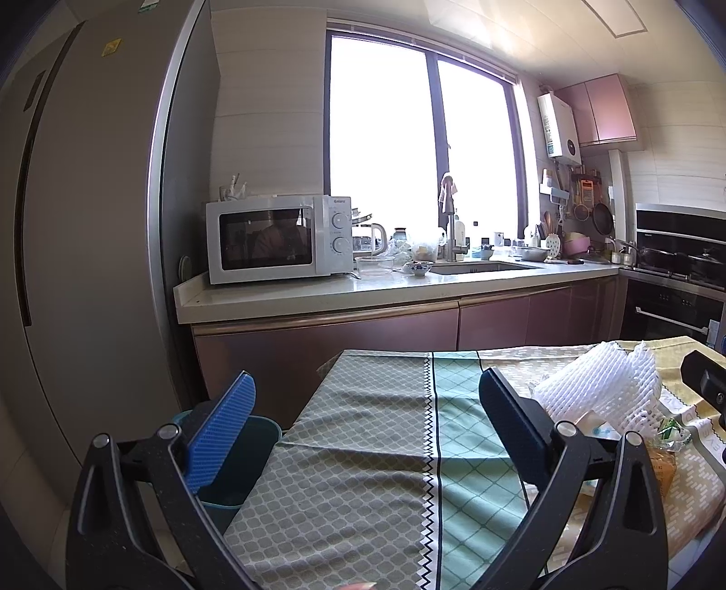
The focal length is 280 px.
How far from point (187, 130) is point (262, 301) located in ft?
1.964

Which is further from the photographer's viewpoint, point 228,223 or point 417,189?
point 417,189

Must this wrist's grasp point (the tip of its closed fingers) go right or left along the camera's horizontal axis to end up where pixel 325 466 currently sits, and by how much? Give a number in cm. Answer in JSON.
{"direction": "left", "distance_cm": 4.0}

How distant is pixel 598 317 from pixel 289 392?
1.610 m

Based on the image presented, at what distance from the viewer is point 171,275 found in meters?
0.563

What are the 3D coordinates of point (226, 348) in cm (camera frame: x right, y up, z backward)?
(-33.2, -13.1, -59.1)

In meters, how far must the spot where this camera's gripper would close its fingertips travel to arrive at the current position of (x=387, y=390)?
0.272

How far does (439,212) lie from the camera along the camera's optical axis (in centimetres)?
145.9

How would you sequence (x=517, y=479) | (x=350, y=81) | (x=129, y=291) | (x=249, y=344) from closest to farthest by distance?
1. (x=517, y=479)
2. (x=129, y=291)
3. (x=249, y=344)
4. (x=350, y=81)

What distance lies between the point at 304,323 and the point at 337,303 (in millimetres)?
94

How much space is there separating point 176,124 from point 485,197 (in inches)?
67.04

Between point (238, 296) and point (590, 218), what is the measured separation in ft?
7.823

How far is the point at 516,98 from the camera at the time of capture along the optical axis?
152.3 cm

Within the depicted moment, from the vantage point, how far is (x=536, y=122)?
1499mm

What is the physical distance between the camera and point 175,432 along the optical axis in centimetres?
6.1

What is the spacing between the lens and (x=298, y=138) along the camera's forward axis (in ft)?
3.568

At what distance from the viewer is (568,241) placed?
1.589 m

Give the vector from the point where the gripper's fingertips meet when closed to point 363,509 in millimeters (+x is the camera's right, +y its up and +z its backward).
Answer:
(-3, -147, -51)

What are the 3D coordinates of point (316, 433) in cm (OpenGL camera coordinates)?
(-5.8, -15.9, -28.5)

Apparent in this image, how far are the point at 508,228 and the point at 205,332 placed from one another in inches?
73.71

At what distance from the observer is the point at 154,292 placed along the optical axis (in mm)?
456

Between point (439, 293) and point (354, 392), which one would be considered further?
point (439, 293)

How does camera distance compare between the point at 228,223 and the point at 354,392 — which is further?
the point at 228,223

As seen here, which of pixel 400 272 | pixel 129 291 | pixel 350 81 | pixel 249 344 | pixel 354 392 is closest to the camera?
pixel 354 392

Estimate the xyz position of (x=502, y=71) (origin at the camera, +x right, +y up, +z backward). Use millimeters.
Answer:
(1001, 1638, -1389)

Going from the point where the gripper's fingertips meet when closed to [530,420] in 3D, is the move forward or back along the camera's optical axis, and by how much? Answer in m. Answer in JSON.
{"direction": "back", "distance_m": 0.061}

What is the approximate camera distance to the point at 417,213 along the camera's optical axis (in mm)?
1452
